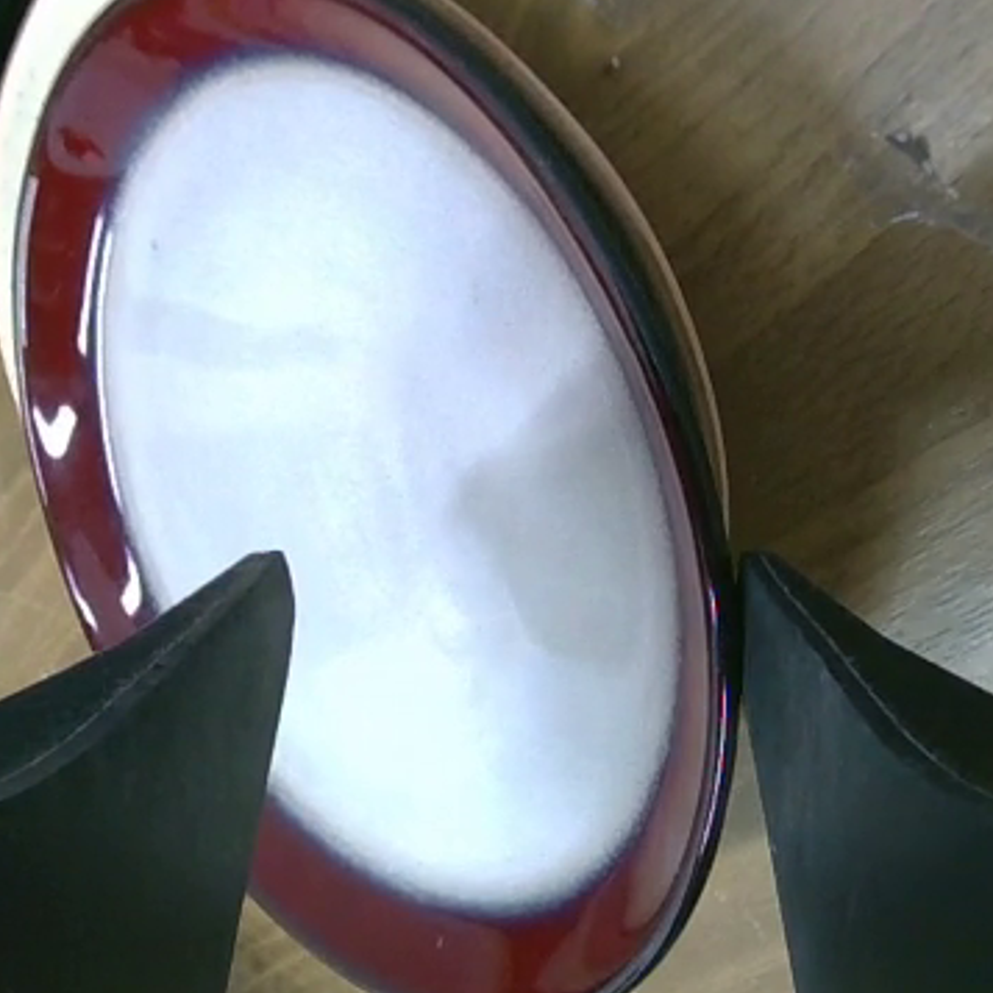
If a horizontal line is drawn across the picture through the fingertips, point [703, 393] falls above it.
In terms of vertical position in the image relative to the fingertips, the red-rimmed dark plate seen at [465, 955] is further down.
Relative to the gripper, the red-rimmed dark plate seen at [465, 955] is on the left.
